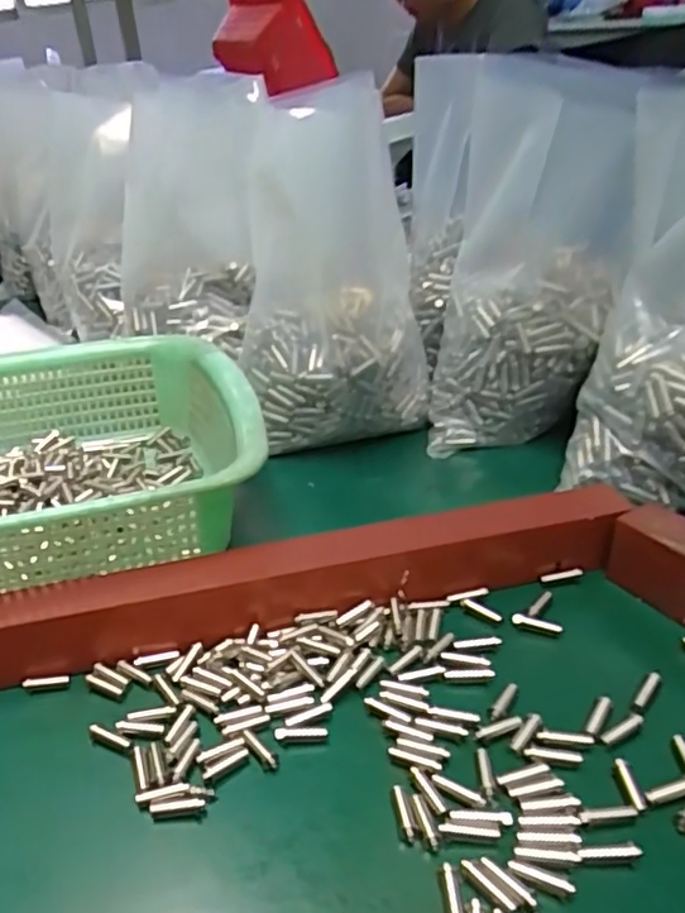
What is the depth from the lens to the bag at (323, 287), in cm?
48.1
